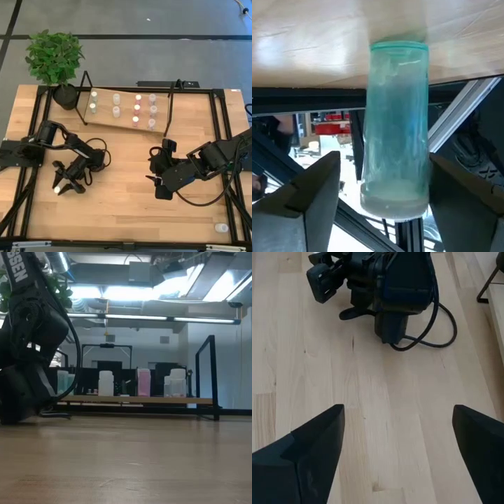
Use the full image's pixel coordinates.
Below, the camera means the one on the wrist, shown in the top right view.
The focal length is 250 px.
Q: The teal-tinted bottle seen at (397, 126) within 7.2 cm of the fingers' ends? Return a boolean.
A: true
